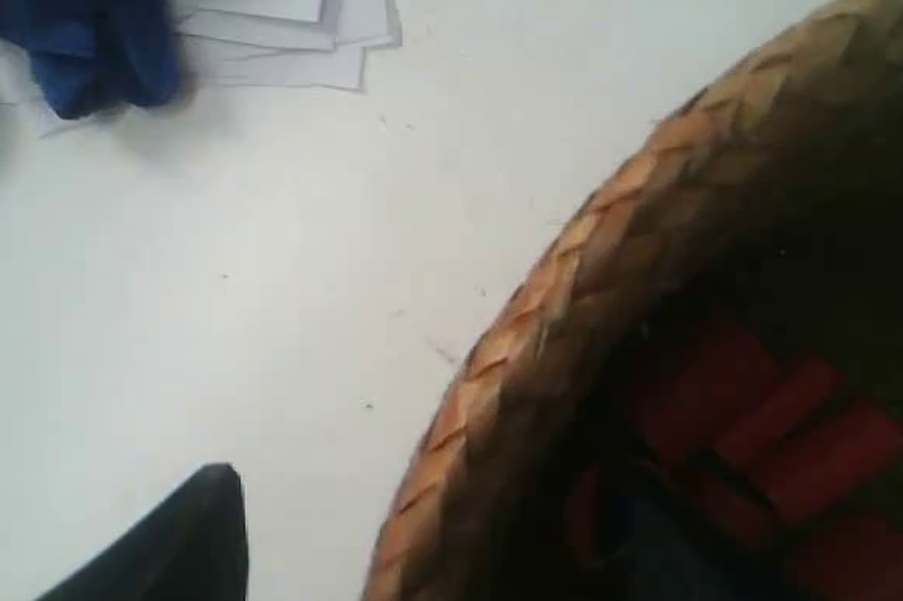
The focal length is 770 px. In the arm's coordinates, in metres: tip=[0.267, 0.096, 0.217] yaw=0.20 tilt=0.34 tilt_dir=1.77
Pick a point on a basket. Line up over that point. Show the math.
Basket: pixel (763, 131)
Going straight down, the gripper lands at: (418, 516)
Gap right in the image ~ 0.042 m
Gap up in the image ~ 0.054 m
Image right, in the arm's axes = (cos(yaw), sin(yaw)) = (cos(0.20), sin(0.20)) = (0.980, 0.199)
Image up, in the arm's axes = (-sin(yaw), cos(yaw)) = (-0.199, 0.980)
Move = gap right * image right + gap up * image up = 0.042 * (0.980, 0.199) + 0.054 * (-0.199, 0.980) = (0.030, 0.061) m
Target = tip + move = (0.267, 0.096) + (0.030, 0.061) = (0.297, 0.157) m
Distance to move = sqrt(0.030**2 + 0.061**2) = 0.068 m
Lined up already (within 0.02 m)? 0.068 >= 0.02, so no
